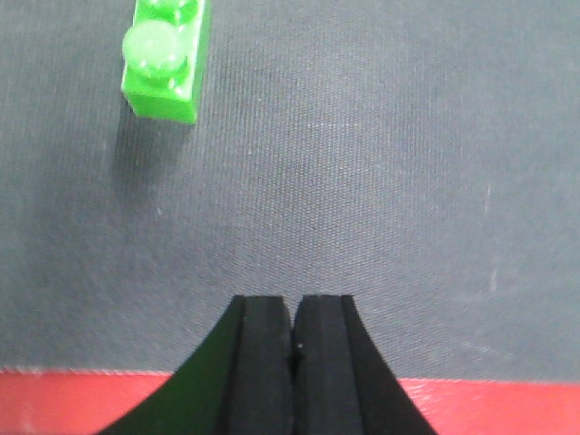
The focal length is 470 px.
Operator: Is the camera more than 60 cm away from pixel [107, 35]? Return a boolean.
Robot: False
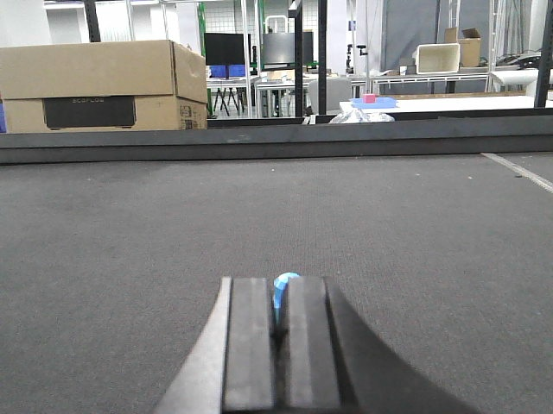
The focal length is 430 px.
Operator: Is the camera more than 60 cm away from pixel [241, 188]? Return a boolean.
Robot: True
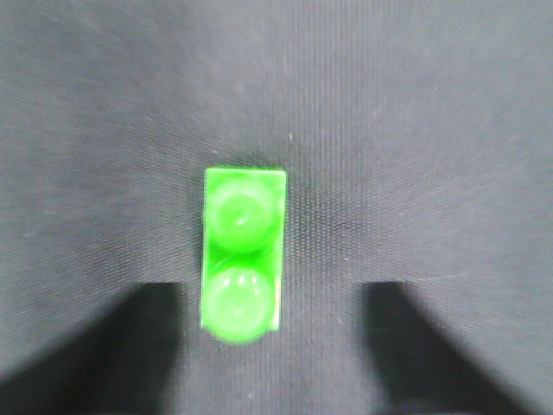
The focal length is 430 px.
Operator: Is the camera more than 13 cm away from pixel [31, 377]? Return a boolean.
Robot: False
